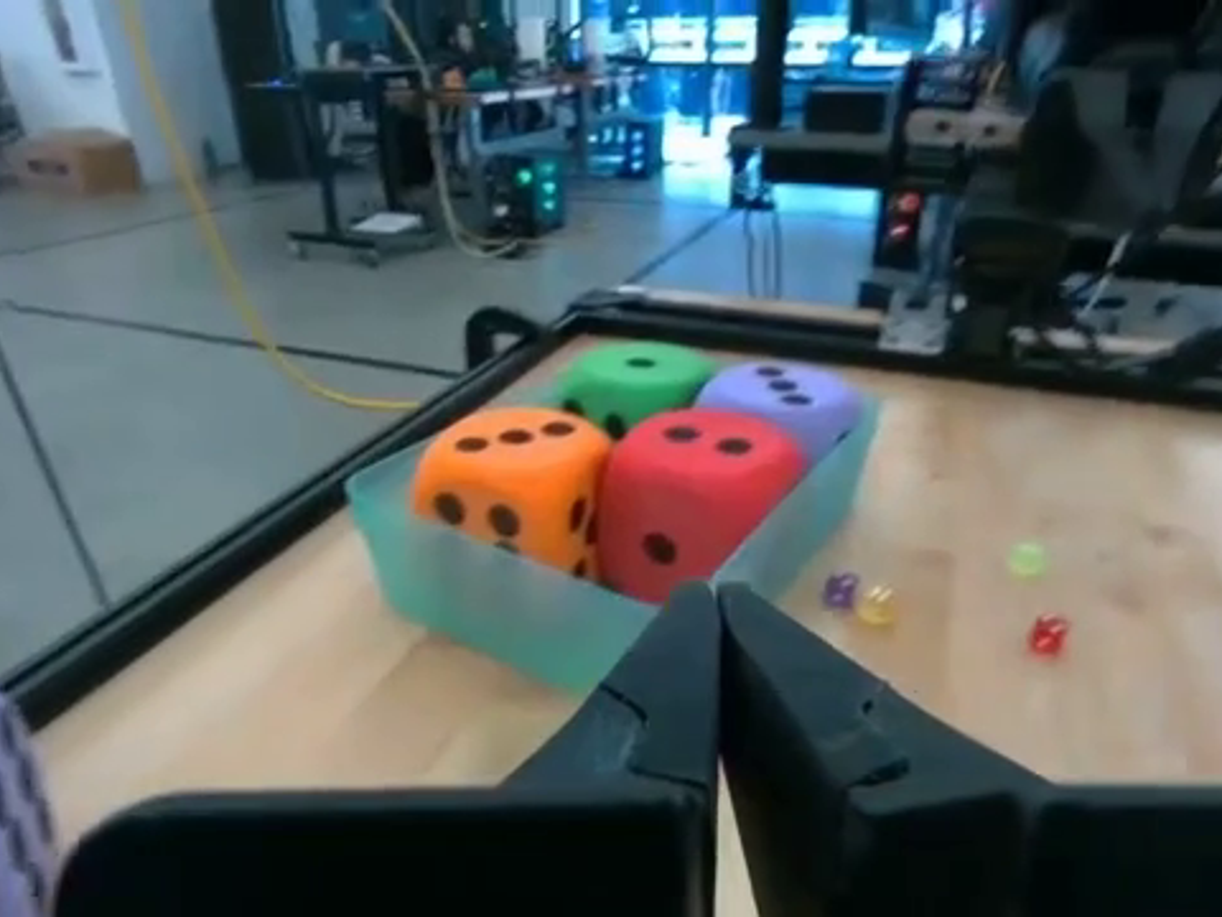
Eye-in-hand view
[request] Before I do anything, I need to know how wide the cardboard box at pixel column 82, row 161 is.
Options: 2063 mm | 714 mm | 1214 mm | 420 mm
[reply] 420 mm
